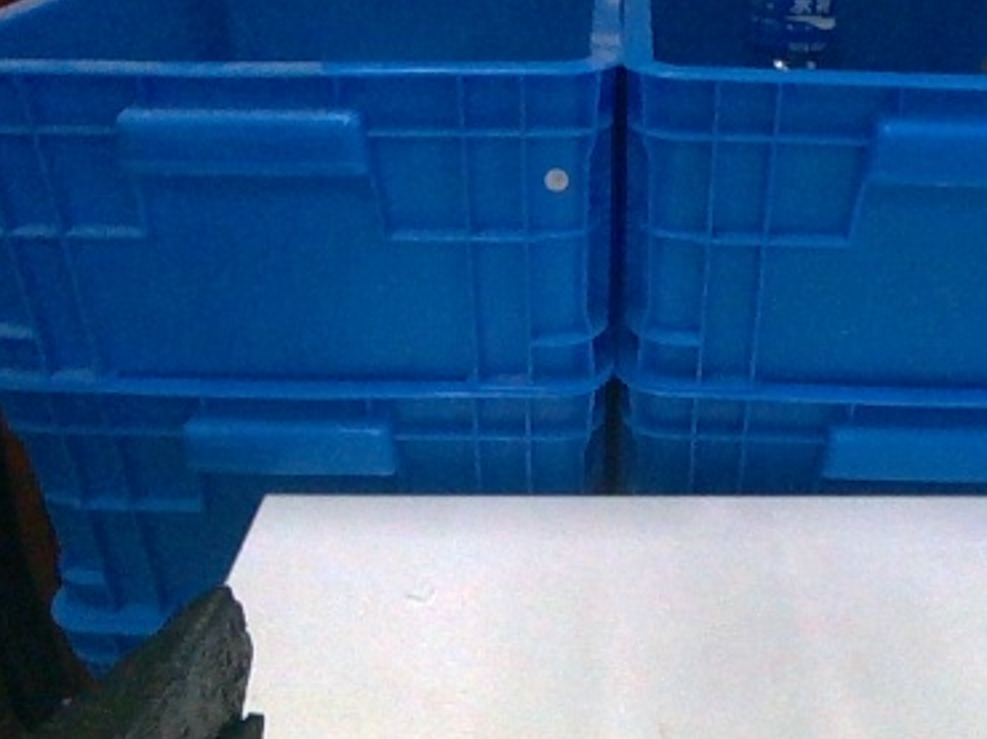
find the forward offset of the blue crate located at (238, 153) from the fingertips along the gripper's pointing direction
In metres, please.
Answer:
0.360
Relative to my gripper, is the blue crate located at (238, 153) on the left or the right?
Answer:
left
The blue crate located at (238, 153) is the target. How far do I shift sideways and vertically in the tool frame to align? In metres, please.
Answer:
0.159 to the left and 0.075 down
